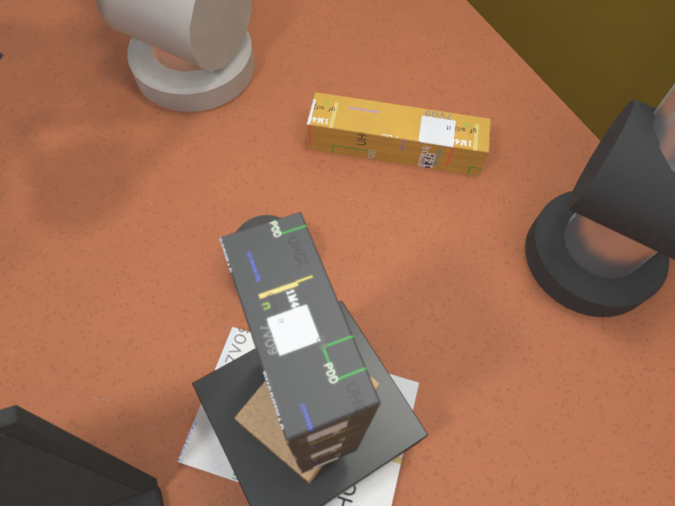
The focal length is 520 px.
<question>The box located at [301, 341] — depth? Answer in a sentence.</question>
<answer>The camera is 0.206 m from the box located at [301, 341].</answer>
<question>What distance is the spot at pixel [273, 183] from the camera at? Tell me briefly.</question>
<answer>0.545 m.</answer>
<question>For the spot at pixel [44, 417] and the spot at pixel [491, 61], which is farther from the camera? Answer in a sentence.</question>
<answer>That's the spot at pixel [491, 61].</answer>
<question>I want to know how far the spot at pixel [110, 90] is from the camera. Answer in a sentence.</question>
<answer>The spot at pixel [110, 90] sits about 0.597 m away.</answer>
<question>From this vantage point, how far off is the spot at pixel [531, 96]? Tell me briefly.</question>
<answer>Looks like 0.609 m.</answer>
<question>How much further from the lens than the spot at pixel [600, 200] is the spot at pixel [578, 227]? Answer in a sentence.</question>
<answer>The gap is 0.075 m.</answer>
